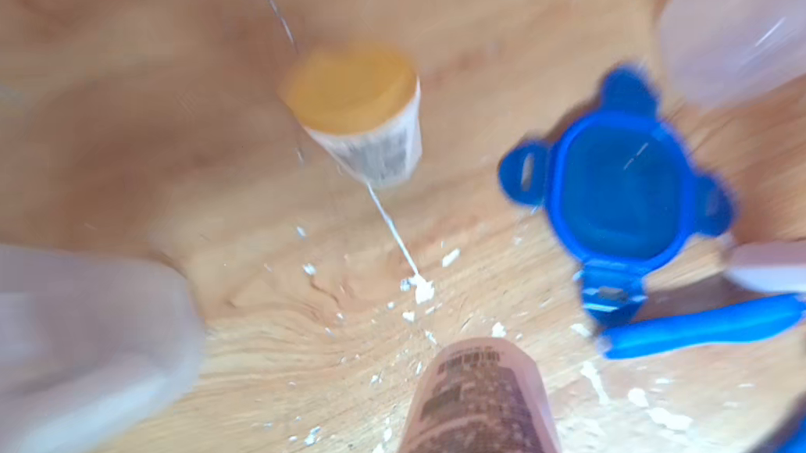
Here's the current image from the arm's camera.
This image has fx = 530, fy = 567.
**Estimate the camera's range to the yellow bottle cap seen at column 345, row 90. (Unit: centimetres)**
It's about 16.4 centimetres away.

